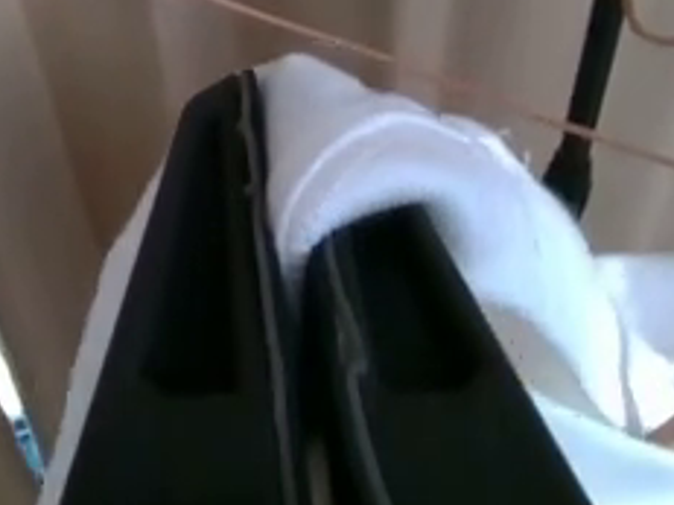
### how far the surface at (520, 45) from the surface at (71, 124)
390 millimetres

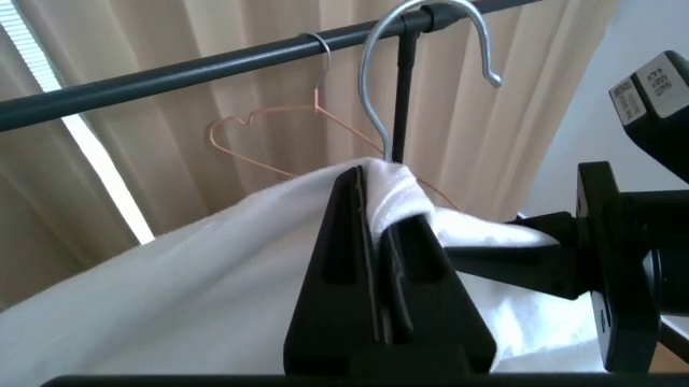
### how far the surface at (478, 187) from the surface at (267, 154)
715 millimetres

